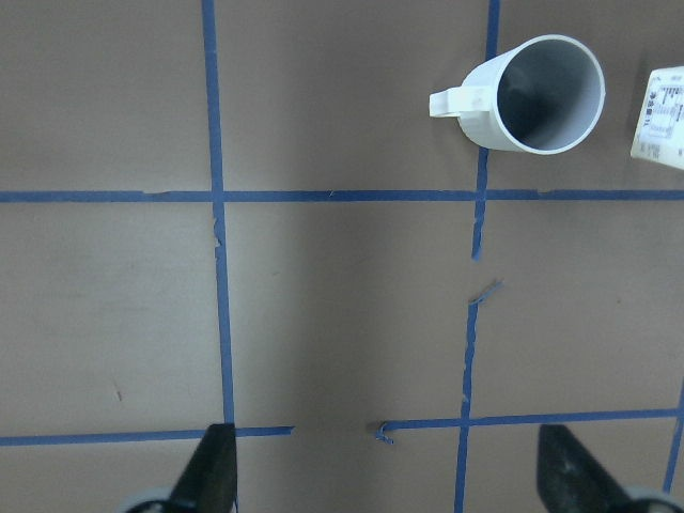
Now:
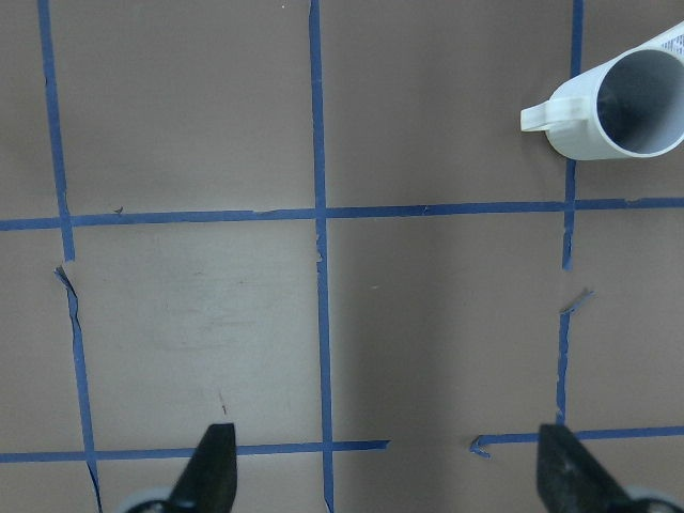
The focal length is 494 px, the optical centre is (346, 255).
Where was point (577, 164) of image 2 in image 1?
[490, 152]
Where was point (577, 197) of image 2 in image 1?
[489, 186]
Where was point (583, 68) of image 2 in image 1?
[498, 51]
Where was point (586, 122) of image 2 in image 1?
[487, 114]
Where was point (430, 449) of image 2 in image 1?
[334, 435]
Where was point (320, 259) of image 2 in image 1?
[218, 244]
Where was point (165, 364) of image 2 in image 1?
[53, 351]
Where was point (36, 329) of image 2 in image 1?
out of view
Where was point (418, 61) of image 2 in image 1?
[323, 33]
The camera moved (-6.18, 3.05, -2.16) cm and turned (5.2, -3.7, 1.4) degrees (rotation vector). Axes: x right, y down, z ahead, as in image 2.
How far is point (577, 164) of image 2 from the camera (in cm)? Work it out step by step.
In image 1: (490, 152)
Lens distortion: small
Without the rotation = (490, 152) rotated by (-5.2, 3.7, -1.4) degrees = (521, 193)
Parallax in x = 521 - 577 = -56 px
Pixels from centre = 521 - 346 = 175 px
Depth = (focal length × move right - pixels from centre × move ahead) / parallax = (494 × (-6.18) - 175 × (-2.16)) / (-56) = (-3052.92 - (-378)) / (-56) = -2674.92 / (-56) = 47.8 cm
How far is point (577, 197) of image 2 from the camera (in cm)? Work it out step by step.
In image 1: (489, 186)
Lens distortion: small
Without the rotation = (489, 186) rotated by (-5.2, 3.7, -1.4) degrees = (522, 226)
Parallax in x = 522 - 577 = -55 px
Pixels from centre = 522 - 346 = 176 px
Depth = (focal length × move right - pixels from centre × move ahead) / parallax = (494 × (-6.18) - 176 × (-2.16)) / (-55) = (-3052.92 - (-380.16)) / (-55) = -2672.76 / (-55) = 48.6 cm
